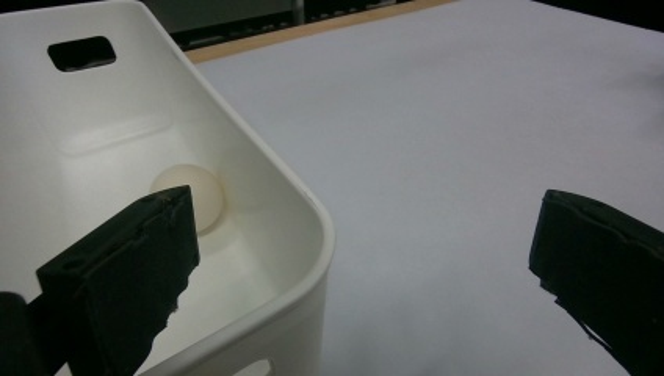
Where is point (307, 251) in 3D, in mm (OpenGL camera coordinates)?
(-8, -21, -114)

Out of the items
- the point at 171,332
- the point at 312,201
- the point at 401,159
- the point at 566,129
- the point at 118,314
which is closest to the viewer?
the point at 118,314

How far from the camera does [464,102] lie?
1.080 ft

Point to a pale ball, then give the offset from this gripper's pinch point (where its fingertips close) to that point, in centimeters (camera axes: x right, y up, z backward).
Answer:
(205, 191), offset (-8.3, 0.5, -8.4)

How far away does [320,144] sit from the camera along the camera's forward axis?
0.276 meters

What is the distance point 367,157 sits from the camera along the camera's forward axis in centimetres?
26.4

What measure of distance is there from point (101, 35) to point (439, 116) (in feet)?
0.914

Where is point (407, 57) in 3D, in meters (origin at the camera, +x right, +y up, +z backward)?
(0.091, 0.158, -0.408)

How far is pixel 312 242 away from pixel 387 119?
221 mm

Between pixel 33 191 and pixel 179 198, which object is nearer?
pixel 179 198

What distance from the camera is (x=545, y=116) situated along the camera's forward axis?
1.020 ft

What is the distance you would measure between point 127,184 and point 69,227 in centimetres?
4.5

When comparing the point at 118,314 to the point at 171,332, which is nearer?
the point at 118,314

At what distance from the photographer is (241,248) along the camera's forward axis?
7.77 inches

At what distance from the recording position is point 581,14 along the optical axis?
0.540m

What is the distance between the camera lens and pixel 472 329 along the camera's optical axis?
0.165 m

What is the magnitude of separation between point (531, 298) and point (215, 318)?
0.163m

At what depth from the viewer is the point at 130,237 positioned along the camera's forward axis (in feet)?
0.209
